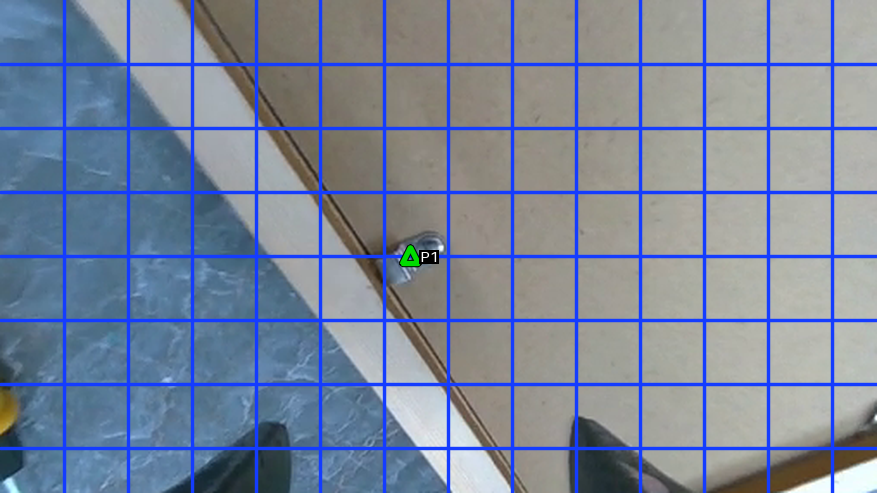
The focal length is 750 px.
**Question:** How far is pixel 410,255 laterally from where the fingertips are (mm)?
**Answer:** Left: 4 mm.

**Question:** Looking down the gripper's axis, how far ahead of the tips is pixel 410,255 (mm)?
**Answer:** 38 mm.

